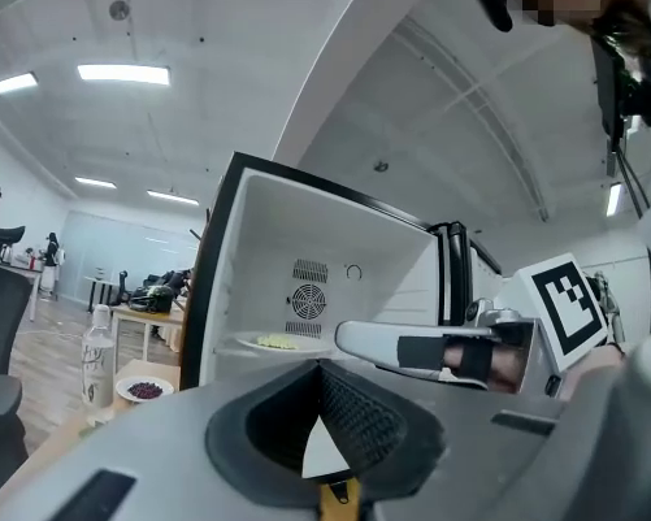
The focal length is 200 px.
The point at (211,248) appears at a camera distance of 19.9 cm.
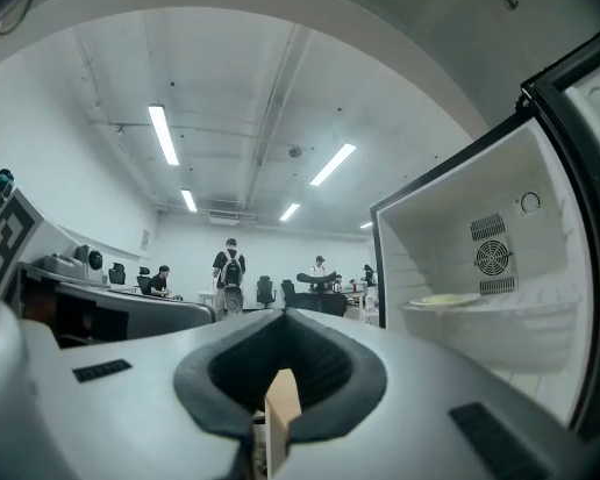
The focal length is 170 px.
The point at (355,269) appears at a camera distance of 574.4 cm.
